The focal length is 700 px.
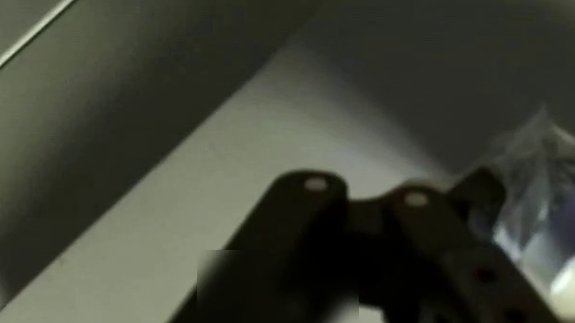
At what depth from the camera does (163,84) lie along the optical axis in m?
0.234

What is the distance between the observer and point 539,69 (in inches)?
7.18

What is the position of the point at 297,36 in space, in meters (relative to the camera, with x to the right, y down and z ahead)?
(0.003, -0.039, 0.216)

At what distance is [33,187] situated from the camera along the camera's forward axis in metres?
0.241

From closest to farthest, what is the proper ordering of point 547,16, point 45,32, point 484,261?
point 484,261 → point 547,16 → point 45,32

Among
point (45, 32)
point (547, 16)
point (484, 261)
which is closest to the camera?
point (484, 261)

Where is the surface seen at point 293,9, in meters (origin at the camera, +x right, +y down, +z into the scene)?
(0.002, -0.049, 0.221)

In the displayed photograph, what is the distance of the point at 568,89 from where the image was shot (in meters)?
0.178

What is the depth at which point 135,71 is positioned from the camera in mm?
240

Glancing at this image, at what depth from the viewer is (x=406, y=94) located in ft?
0.641

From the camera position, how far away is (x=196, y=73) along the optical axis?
22.9 centimetres

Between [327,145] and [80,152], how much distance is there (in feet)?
0.281

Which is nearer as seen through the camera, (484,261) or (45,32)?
(484,261)

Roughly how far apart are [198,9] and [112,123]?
0.046m

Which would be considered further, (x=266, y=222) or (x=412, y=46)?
(x=412, y=46)

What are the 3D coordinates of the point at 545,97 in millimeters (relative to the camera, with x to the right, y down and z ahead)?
(69, -17, 180)

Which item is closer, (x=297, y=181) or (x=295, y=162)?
(x=297, y=181)

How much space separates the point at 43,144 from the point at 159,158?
0.047m

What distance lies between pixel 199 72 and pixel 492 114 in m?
0.095

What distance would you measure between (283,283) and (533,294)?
1.39 inches

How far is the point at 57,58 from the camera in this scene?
257 mm

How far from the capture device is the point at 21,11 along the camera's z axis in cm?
27.0
